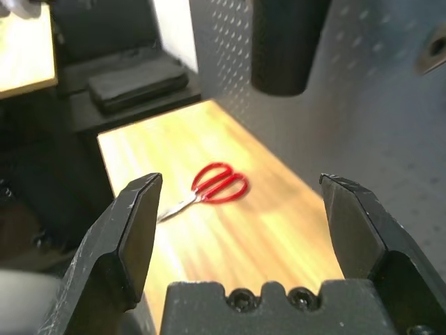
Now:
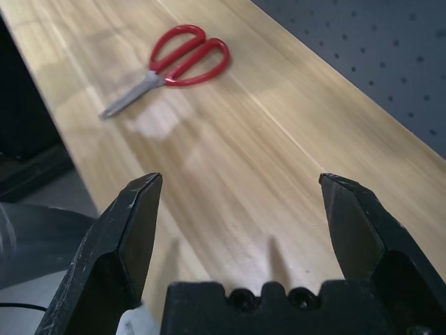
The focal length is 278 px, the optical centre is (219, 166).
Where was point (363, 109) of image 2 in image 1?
hidden
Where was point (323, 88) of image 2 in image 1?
[314, 213]
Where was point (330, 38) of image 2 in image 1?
[317, 178]
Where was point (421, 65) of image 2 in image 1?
hidden
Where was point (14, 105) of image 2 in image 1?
[77, 205]
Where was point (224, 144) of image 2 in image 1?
[239, 248]
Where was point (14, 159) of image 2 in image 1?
[61, 250]
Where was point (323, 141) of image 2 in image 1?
[312, 251]
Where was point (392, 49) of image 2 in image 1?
hidden
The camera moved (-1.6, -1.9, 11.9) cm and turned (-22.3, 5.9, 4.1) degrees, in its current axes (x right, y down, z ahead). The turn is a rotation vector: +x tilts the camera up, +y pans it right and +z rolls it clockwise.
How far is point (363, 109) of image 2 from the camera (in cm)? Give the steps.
Match in image 1: hidden, so can't triangulate
Depth by eye ≈ 28.2 cm
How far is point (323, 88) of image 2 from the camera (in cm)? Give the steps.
Match in image 1: (314, 213)
Lens distortion: small
Without the rotation = (314, 213) rotated by (22.3, -5.9, -4.1) degrees = (283, 98)
Disparity in x = 283 − 323 = -40 px
Pixels from centre = 283 − 219 = 64 px
Depth = (focal length × move right − pixels from centre × move ahead) ÷ disparity = (278 × (-1.6) − 64 × 11.9) ÷ (-40) = (-444.8 − 761.6) ÷ (-40) = -1206.4 ÷ (-40) = 30.2 cm
